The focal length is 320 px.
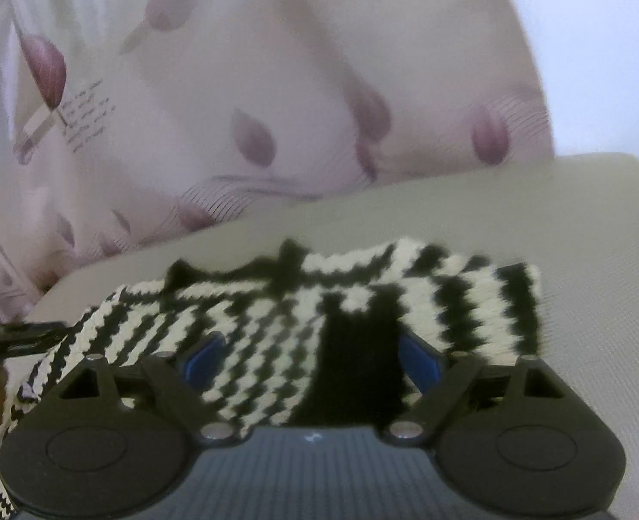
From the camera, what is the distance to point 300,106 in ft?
1.192

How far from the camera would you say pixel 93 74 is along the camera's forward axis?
31.5 cm

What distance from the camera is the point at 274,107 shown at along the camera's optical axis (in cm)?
36.9

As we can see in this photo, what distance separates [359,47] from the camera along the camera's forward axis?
0.283m

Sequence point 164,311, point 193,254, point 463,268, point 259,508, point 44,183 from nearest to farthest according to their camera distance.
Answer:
point 259,508 < point 463,268 < point 164,311 < point 193,254 < point 44,183

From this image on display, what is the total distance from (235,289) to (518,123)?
0.382 meters

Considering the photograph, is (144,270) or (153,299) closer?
(153,299)

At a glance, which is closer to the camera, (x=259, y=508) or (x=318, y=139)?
(x=259, y=508)

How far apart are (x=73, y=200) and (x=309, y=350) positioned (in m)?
0.602

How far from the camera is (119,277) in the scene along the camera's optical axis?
451 millimetres

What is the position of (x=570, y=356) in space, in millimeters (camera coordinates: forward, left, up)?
(128, -136, -52)

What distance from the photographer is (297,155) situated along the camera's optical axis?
15.99 inches

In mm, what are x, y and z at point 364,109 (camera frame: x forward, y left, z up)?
(339, -53, 172)

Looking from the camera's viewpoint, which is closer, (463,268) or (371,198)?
(463,268)

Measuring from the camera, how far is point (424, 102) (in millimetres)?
316

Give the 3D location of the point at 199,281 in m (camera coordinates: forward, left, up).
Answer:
(0.329, 0.129, -0.024)

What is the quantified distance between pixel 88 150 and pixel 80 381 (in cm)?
47.8

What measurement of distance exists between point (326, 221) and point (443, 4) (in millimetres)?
287

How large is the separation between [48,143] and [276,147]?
1.566 feet

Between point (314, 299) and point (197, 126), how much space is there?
0.310 meters

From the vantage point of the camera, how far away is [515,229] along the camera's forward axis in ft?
0.778

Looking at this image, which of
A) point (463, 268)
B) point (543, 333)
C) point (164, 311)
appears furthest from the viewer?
point (164, 311)

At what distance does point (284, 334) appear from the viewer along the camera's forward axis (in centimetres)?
21.6
